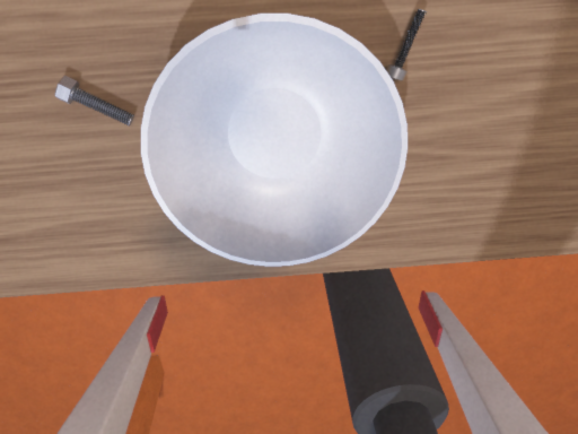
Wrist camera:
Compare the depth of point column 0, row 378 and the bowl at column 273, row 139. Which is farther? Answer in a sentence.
The more distant is point column 0, row 378.
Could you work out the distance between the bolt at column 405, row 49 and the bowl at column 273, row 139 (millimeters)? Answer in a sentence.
The distance is about 89mm.
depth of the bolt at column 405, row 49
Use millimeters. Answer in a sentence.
It's roughly 219mm from the lens.
